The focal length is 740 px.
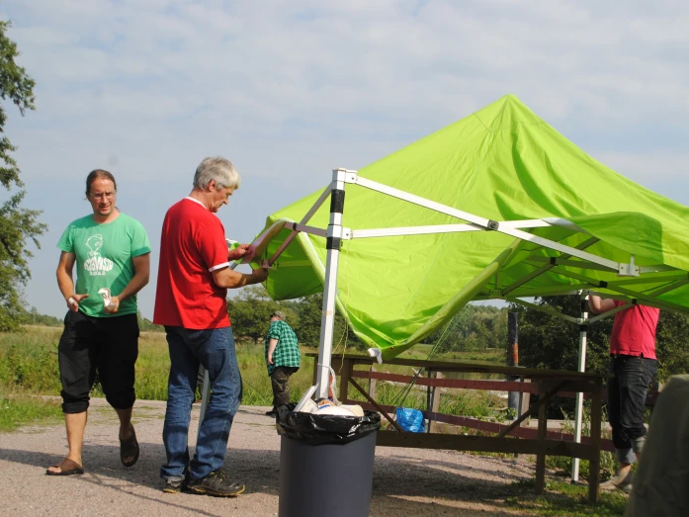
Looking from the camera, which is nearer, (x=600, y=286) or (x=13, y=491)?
(x=13, y=491)

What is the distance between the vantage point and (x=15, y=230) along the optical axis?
82.9ft

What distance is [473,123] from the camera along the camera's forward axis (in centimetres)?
652

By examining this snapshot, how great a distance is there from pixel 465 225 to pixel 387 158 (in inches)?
94.6

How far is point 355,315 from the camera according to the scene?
4.59 meters

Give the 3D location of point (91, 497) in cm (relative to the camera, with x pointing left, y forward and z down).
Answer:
(163, 477, 154)

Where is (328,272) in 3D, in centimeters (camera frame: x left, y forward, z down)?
(9, 412, 8)

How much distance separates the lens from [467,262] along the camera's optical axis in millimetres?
4931

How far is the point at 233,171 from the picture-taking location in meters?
5.25

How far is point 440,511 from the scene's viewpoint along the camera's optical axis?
5.60 m

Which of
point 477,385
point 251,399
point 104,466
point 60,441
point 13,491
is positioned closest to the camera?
point 13,491

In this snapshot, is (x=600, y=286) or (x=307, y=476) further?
(x=600, y=286)

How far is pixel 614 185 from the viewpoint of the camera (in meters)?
5.64

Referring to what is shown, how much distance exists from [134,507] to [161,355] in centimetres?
1824

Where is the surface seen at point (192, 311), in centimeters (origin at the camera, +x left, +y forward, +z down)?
(102, 494, 36)

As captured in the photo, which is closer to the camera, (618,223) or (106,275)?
(618,223)

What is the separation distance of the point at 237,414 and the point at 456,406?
404cm

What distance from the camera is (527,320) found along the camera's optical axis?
3153 centimetres

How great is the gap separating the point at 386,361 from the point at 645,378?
3.13 m

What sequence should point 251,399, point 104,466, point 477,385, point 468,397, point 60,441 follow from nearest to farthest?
point 104,466 → point 60,441 → point 477,385 → point 468,397 → point 251,399

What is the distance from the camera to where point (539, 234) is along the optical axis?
501 cm

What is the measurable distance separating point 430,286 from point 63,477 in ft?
9.73

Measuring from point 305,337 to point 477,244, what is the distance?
3509 cm
